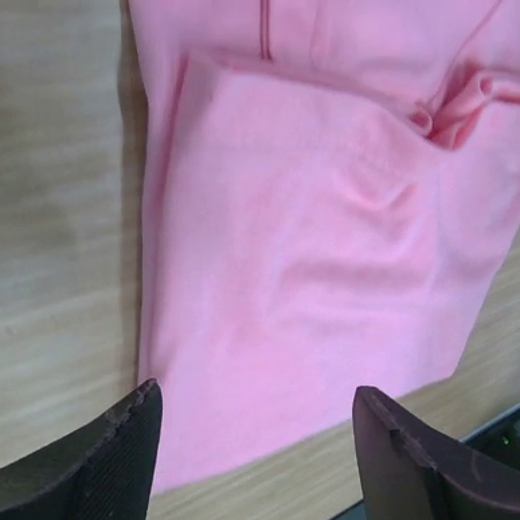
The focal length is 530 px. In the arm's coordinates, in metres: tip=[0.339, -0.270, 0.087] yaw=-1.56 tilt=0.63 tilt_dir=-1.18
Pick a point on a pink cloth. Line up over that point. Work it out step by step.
Pink cloth: pixel (350, 151)
Spot straight below the gripper: (168, 292)
Error right in the picture ~ 0.070 m
Error up in the picture ~ 0.040 m
Picture right, in the arm's axes = (cos(yaw), sin(yaw)) = (cos(-1.56), sin(-1.56)) = (0.011, -1.000)
Picture up, in the arm's axes = (-sin(yaw), cos(yaw)) = (1.000, 0.011)
Move = error right * picture right + error up * picture up = 0.070 * (0.011, -1.000) + 0.040 * (1.000, 0.011) = (0.041, -0.070) m
New position = tip + move = (0.339, -0.270) + (0.041, -0.070) = (0.380, -0.340) m
Distance to move = sqrt(0.041**2 + (-0.070)**2) = 0.081 m
Lined up to begin with (within 0.02 m)? 0.081 >= 0.02, so no
